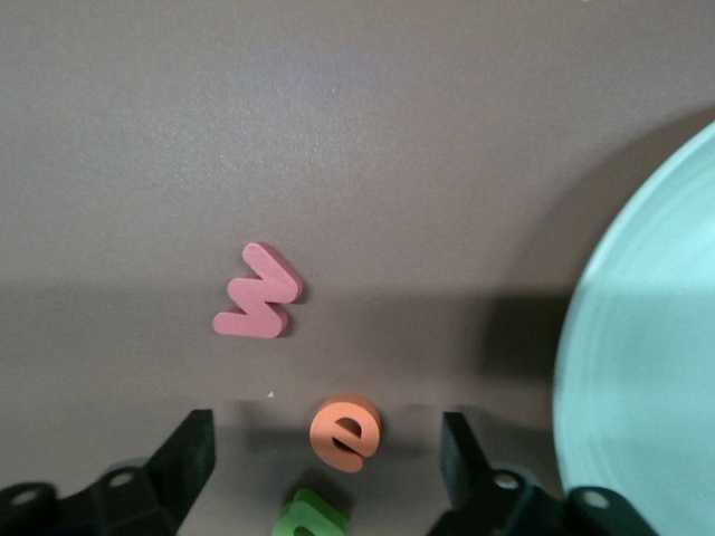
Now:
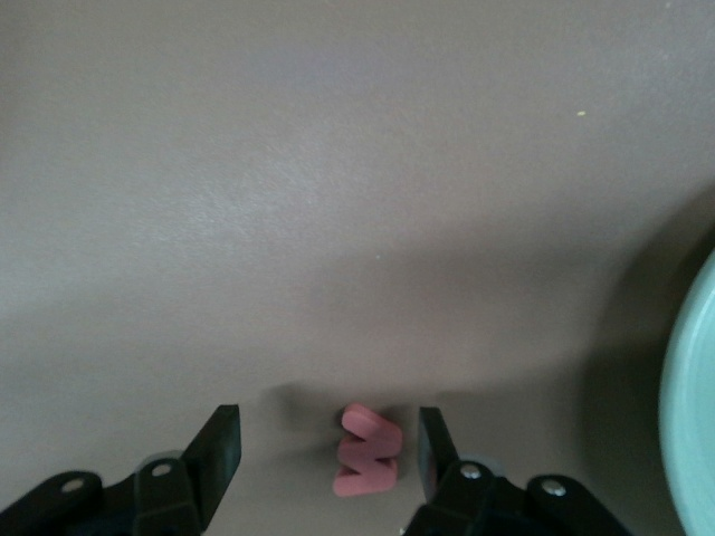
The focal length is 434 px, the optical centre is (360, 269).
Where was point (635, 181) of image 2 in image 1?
[618, 86]
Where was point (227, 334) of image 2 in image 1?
[150, 131]
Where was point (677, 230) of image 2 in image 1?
[643, 149]
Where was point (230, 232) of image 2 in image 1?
[186, 20]
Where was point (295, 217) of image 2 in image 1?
[260, 23]
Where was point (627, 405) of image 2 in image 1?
[539, 318]
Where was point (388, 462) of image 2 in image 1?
[279, 312]
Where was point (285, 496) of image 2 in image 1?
[161, 324]
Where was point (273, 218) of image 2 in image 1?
[236, 17]
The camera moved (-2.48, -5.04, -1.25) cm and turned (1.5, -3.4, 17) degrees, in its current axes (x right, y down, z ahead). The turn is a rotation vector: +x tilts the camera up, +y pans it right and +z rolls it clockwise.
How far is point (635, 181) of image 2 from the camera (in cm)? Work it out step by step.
In image 1: (618, 86)
Lens distortion: small
Corrected for the turn = (618, 86) rotated by (-1.5, 3.4, -17) degrees = (584, 21)
Shift in y = 21 − 181 = -160 px
Pixels from centre = 21 − 269 = -248 px
Depth = (focal length × move down − pixels from centre × move ahead) / shift = (434 × (-5.04) − (-248) × (-1.25)) / (-160) = (-2187.36 − 310) / (-160) = -2497.36 / (-160) = 15.6 cm
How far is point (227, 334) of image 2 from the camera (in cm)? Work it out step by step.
In image 1: (150, 131)
Lens distortion: small
Corrected for the turn = (150, 131) rotated by (-1.5, 3.4, -17) degrees = (154, 208)
Shift in y = 208 − 334 = -126 px
Pixels from centre = 208 − 269 = -61 px
Depth = (focal length × move down − pixels from centre × move ahead) / shift = (434 × (-5.04) − (-61) × (-1.25)) / (-126) = (-2187.36 − 76.25) / (-126) = -2263.61 / (-126) = 18.0 cm
